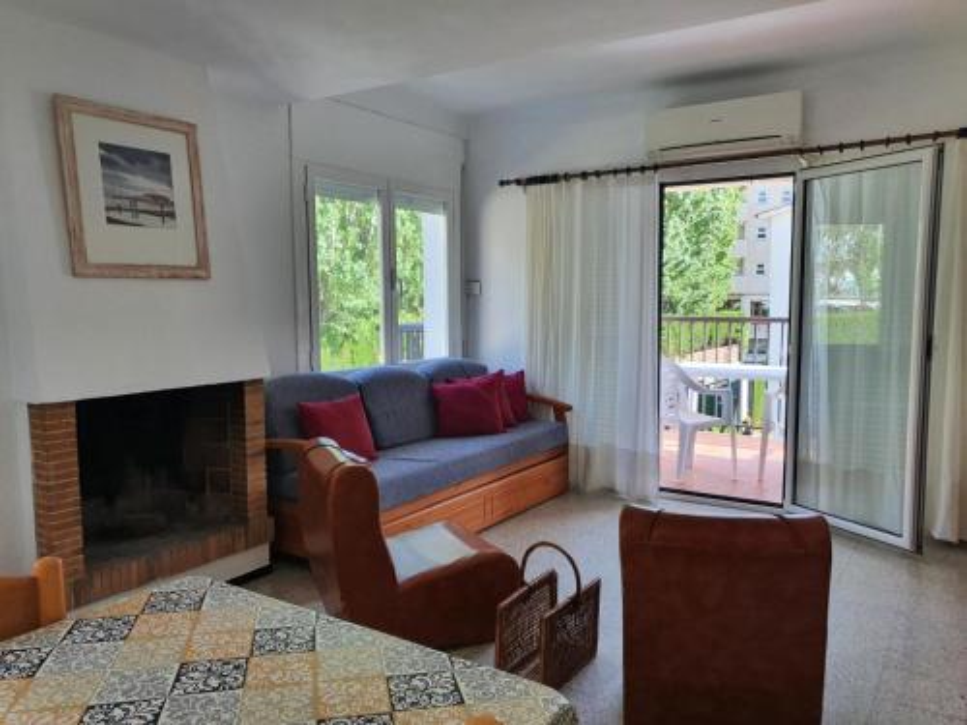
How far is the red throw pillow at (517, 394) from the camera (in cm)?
498.4
